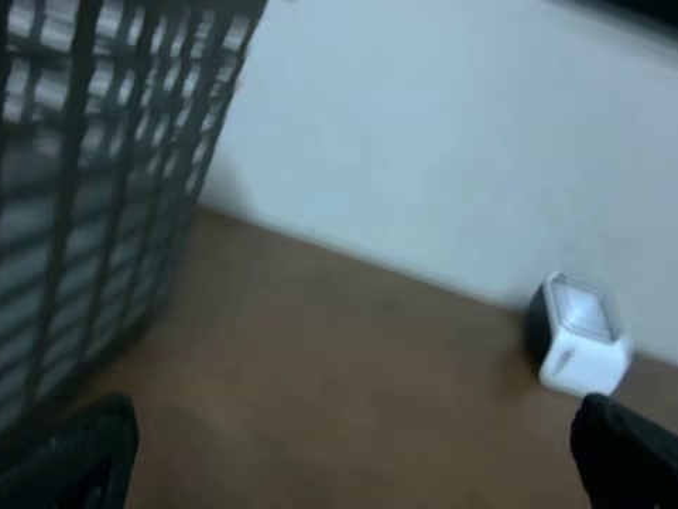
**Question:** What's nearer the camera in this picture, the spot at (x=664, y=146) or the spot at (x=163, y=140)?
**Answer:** The spot at (x=163, y=140) is nearer the lens.

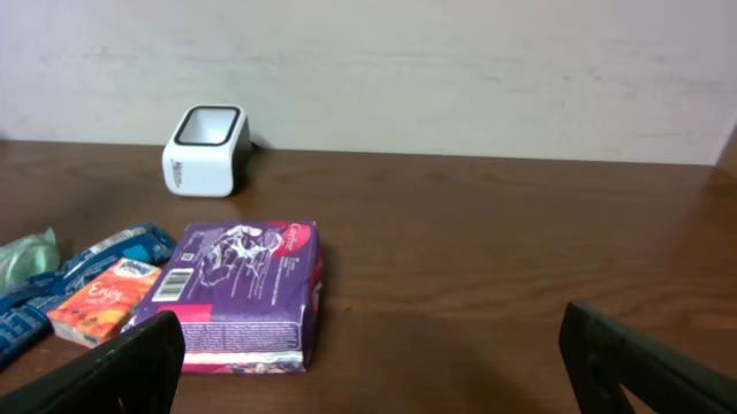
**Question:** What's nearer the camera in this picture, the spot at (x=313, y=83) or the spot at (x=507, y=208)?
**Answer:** The spot at (x=507, y=208) is nearer the lens.

